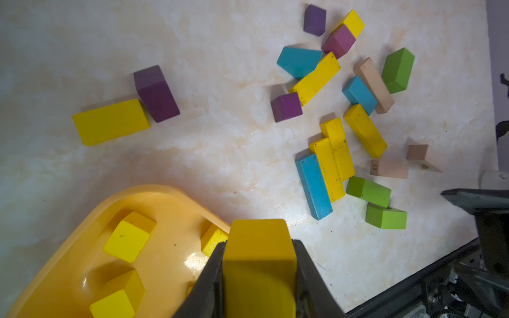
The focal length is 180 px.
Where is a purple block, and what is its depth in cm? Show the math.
Location: (315, 13)
Endpoints: (304, 19), (325, 21)
Span in pixels = √((325 − 304)² + (21 − 19)²) = 21 px
Actual span ≈ 3.3 cm
Distance = focal length × actual span ÷ span in pixels = 180 × 3.3 ÷ 21 = 28.3 cm
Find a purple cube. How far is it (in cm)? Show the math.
Location: (152, 88)
Endpoints: (141, 100), (168, 88)
Span in pixels = √((168 − 141)² + (100 − 88)²) = 30 px
Actual span ≈ 3.0 cm
Distance = focal length × actual span ÷ span in pixels = 180 × 3.0 ÷ 30 = 18.0 cm
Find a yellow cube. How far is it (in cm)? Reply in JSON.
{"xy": [126, 242], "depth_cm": 17.1}
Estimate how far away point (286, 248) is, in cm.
7.7
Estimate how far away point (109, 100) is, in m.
0.194
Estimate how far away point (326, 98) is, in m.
0.287
